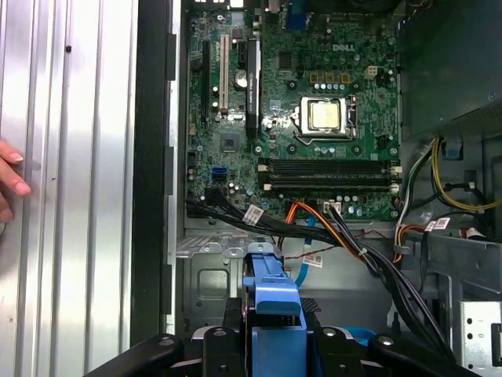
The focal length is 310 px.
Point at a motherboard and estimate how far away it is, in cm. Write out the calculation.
Pixel: (293, 117)
Edges: (189, 110), (397, 117)
Size in pixels = √((397 - 189)² + (117 - 110)²) = 208 px
Real size ≈ 24.6 cm
Depth = focal length × real size / size in pixels = 310 × 24.6 / 208 = 36.7 cm
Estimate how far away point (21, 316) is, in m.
0.364
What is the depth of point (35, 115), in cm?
37.5
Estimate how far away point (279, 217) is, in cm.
35.4
